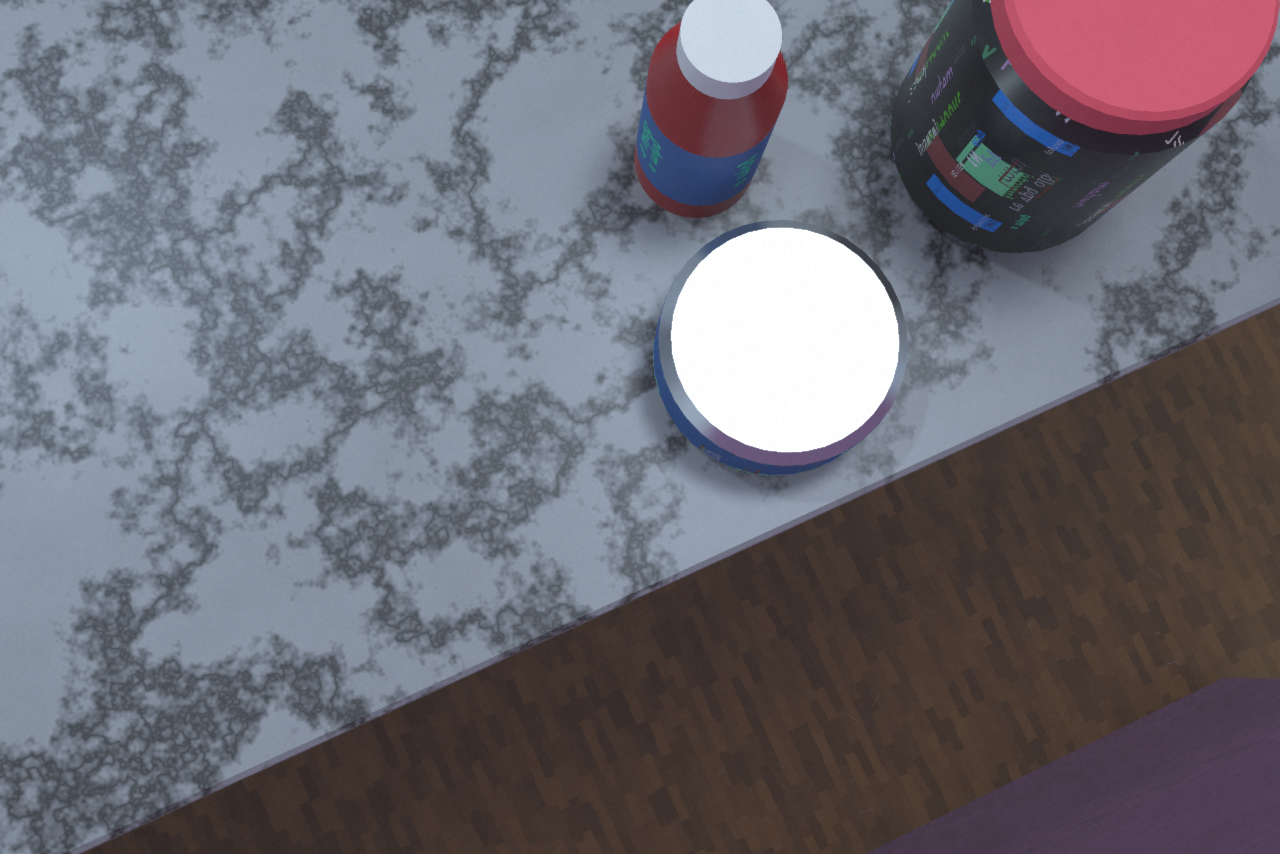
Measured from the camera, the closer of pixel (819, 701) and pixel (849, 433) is pixel (849, 433).
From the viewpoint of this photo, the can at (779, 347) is 50 centimetres away.
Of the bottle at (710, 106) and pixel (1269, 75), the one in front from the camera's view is the bottle at (710, 106).
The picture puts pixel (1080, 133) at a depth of 43 centimetres.
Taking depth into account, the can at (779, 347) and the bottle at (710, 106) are 9 centimetres apart.
